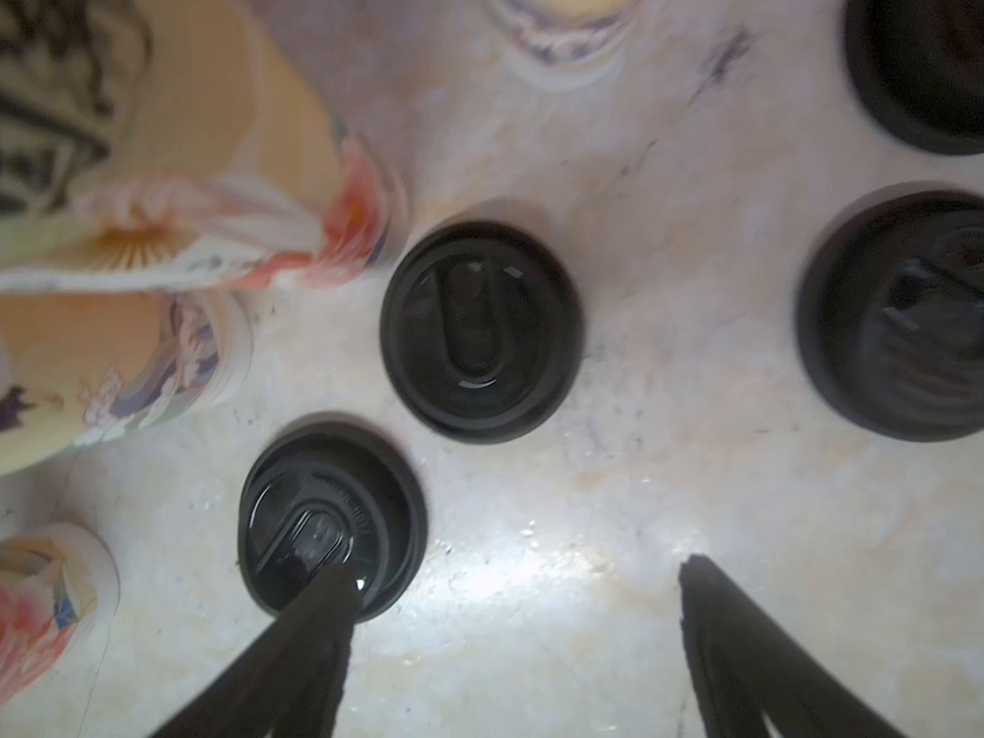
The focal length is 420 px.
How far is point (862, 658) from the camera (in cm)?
18.3
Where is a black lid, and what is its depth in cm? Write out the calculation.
Pixel: (333, 522)
Endpoints: (238, 512), (427, 525)
Size in pixels = sqrt((427 - 238)^2 + (525 - 512)^2) = 189 px
Actual size: about 8.7 cm
Distance from the camera = focal length * actual size / size in pixels = 420 * 8.7 / 189 = 19.3 cm
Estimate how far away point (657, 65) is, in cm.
17.2
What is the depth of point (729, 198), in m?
0.173
